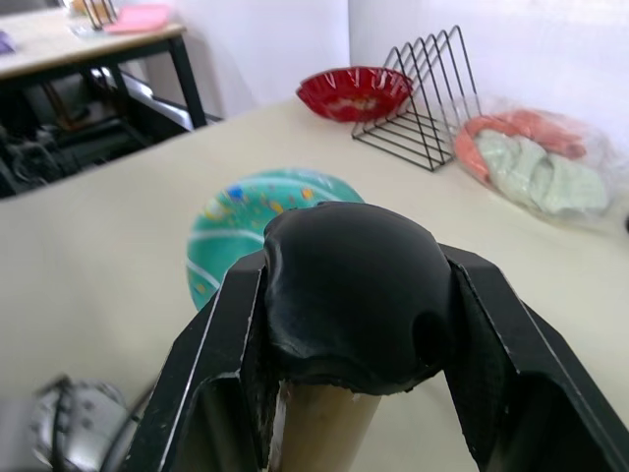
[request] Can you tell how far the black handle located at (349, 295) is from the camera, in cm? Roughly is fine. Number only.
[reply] 6
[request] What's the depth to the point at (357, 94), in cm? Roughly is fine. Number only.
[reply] 89
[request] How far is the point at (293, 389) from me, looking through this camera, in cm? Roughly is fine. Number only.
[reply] 9
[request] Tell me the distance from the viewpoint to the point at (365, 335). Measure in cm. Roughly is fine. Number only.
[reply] 6
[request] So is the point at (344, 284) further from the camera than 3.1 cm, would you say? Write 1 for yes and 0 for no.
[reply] 1
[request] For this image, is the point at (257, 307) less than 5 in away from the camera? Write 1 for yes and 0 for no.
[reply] 1
